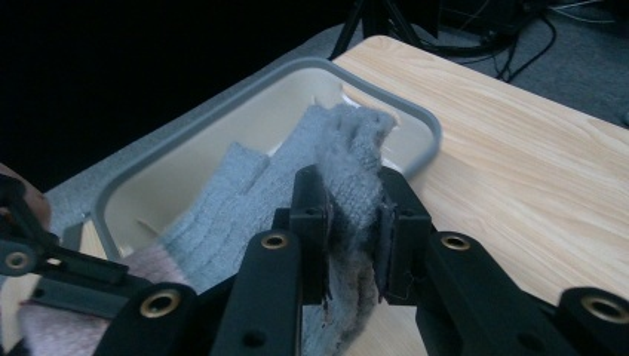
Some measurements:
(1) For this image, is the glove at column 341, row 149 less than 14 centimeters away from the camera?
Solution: yes
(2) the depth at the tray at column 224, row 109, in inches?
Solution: about 13.0 inches
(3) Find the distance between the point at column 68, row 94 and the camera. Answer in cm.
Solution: about 109.1 centimeters
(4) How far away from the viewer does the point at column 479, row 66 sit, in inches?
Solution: about 52.4 inches
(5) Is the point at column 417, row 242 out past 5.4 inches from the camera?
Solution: no
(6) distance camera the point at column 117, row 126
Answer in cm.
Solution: about 125.2 centimeters
